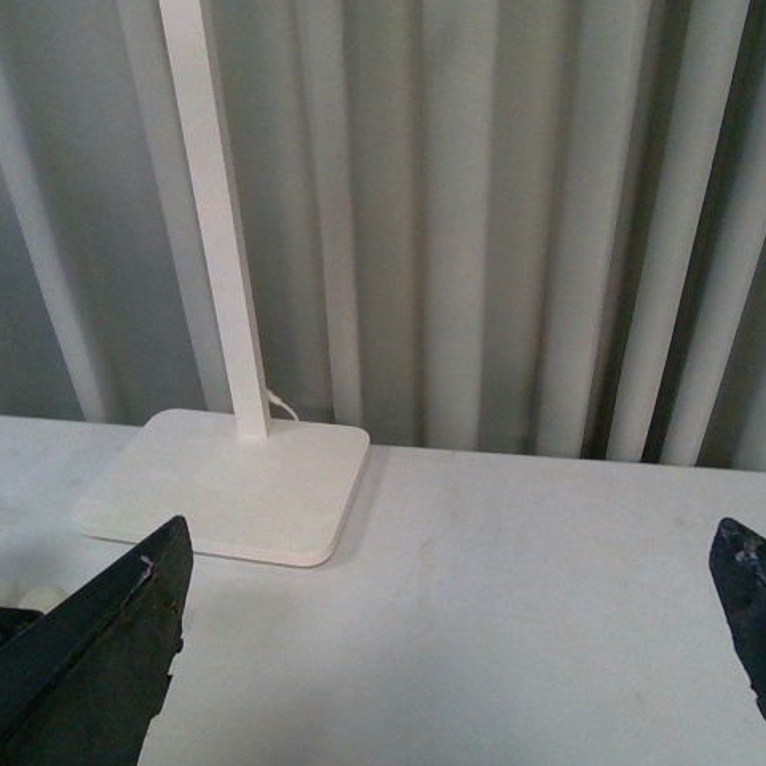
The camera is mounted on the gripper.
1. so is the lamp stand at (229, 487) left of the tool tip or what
Yes
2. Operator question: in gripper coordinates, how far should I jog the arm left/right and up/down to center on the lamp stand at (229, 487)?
138 millimeters left, 259 millimeters down
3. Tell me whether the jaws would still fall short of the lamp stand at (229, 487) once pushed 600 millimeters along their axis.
No
